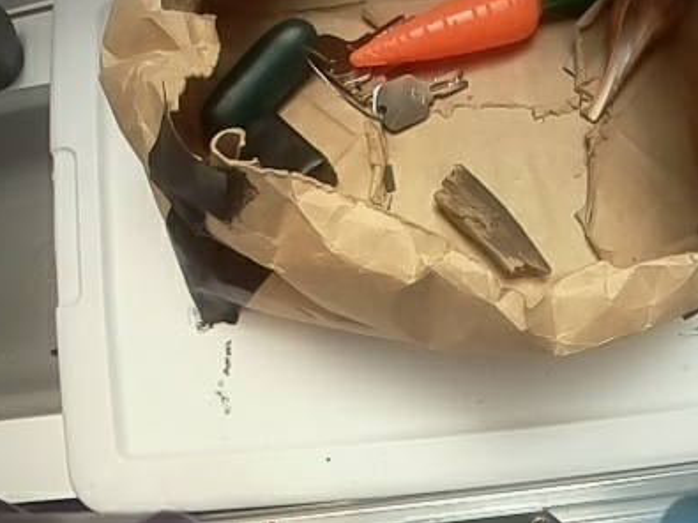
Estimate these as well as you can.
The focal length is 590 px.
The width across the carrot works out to 0.023 m.
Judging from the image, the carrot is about 0.093 m long.
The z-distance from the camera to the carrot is 0.270 m.
